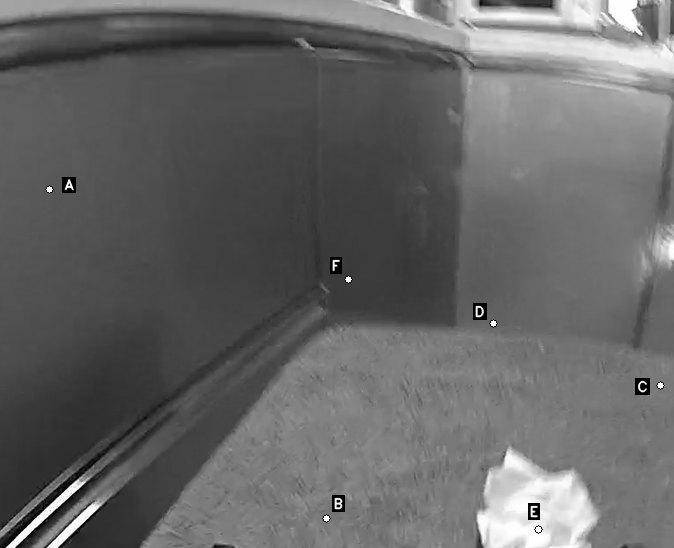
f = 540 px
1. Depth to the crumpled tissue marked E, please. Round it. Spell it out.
Eight inches.
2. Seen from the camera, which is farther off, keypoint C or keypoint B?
Keypoint C.
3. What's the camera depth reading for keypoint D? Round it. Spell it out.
Fifty inches.
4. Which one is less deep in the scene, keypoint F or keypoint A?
Keypoint A.
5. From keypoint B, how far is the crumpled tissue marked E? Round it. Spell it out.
Five inches.
